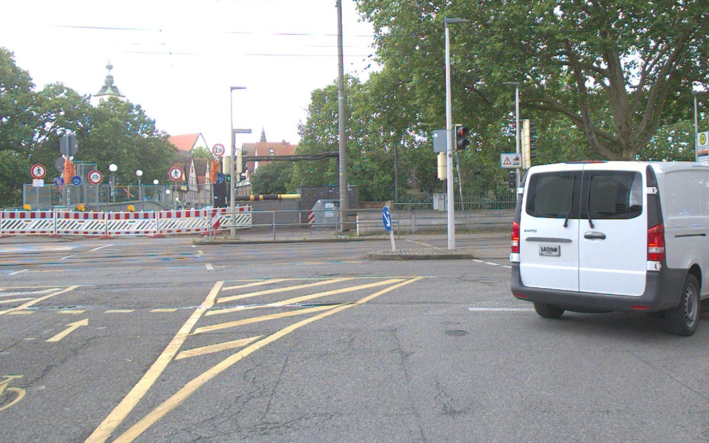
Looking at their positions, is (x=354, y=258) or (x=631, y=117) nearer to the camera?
(x=354, y=258)

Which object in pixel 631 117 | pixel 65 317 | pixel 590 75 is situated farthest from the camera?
pixel 590 75

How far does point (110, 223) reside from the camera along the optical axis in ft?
122

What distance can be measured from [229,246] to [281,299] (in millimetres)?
12425

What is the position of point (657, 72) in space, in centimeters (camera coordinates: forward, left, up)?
(3729, -1534, 718)

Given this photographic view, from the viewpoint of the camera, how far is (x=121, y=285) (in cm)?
1330

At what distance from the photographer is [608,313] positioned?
26.0 feet

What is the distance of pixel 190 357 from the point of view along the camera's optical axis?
23.8ft

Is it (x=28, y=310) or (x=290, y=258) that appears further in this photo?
(x=290, y=258)

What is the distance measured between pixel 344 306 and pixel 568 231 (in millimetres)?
3452

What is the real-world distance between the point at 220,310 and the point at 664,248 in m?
5.67

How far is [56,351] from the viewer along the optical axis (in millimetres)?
7621

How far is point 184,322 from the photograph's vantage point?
925cm

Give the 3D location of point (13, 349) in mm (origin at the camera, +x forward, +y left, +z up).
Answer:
(7779, 3433, -1230)

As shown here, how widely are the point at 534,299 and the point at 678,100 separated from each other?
107 ft

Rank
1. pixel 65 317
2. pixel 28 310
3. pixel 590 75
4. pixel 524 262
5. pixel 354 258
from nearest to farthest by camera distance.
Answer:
pixel 524 262 < pixel 65 317 < pixel 28 310 < pixel 354 258 < pixel 590 75

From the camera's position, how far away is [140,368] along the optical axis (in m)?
6.84

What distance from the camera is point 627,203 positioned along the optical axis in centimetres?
767

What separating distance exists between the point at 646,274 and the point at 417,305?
352 centimetres

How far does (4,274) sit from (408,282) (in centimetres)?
894

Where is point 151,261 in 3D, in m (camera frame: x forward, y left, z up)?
(18.60, 4.95, -0.93)

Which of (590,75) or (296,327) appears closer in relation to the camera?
(296,327)

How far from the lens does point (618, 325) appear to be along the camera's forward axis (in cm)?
816
